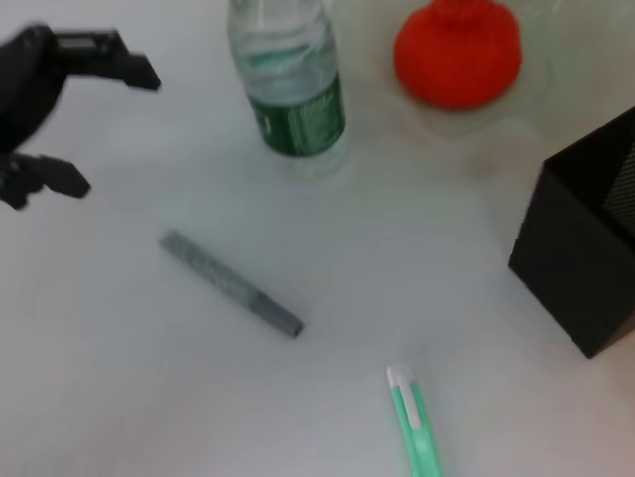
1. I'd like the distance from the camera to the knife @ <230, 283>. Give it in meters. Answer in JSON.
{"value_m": 0.370}
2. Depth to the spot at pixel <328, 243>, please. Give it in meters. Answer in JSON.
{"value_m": 0.387}
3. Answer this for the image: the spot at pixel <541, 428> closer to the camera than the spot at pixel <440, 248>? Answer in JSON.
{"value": true}
